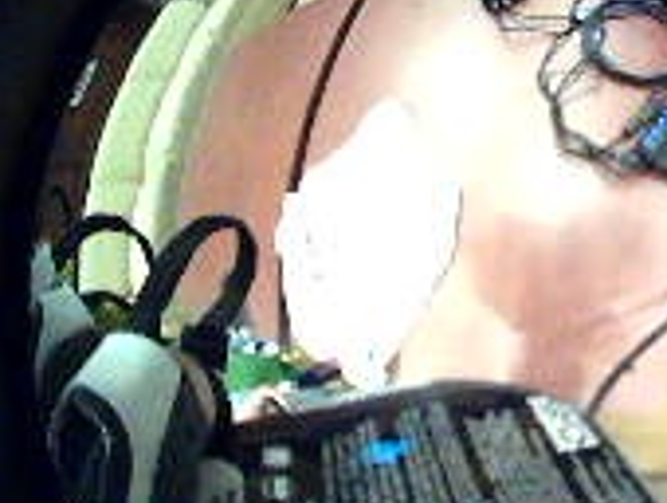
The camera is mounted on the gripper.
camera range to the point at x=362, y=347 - 18.1 in
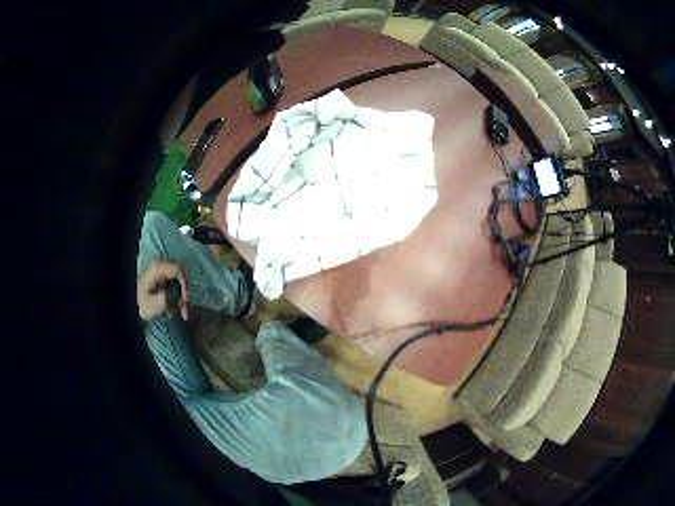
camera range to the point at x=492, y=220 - 12.5 in
